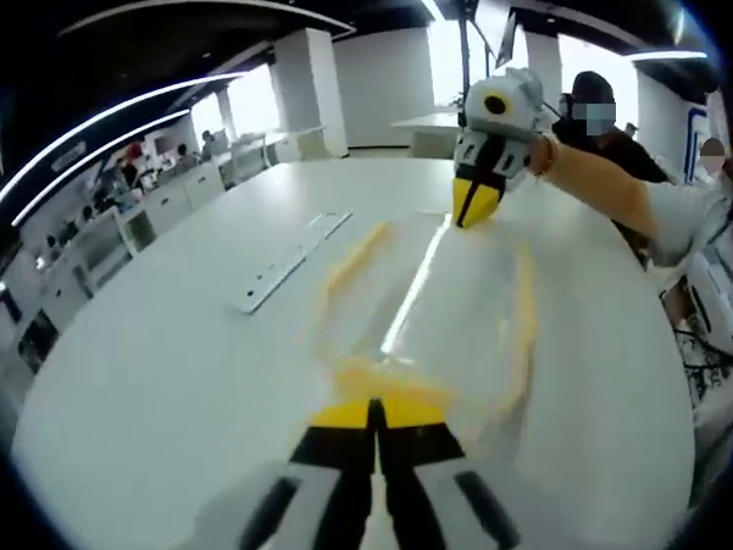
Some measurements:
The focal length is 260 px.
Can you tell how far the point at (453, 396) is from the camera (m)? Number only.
0.183
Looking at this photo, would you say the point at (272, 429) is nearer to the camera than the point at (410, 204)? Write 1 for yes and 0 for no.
1
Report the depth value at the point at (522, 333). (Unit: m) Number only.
0.219
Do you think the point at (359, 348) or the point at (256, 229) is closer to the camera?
point at (359, 348)
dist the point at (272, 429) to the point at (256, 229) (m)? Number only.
0.417
